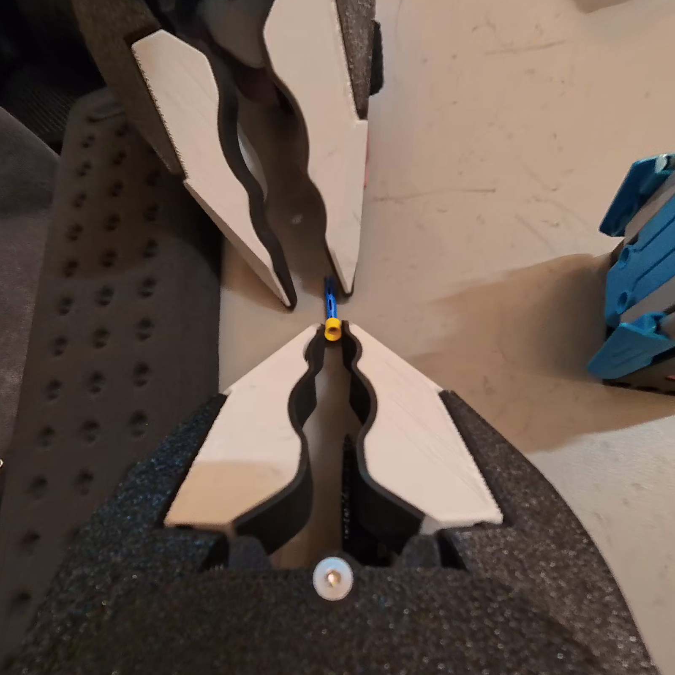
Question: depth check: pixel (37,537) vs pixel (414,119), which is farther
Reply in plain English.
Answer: From the camera's viewpoint, the farther of pixel (37,537) and pixel (414,119) is pixel (414,119).

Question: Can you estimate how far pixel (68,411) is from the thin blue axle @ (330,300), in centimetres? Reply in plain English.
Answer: The estimated distance from pixel (68,411) to the thin blue axle @ (330,300) is 12.8 centimetres.

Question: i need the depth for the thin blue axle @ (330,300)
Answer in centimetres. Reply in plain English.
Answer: The estimated depth of the thin blue axle @ (330,300) from the camera is 15.8 centimetres.

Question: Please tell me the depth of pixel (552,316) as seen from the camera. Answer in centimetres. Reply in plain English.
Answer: The z-distance from the camera to pixel (552,316) is 13.8 centimetres.

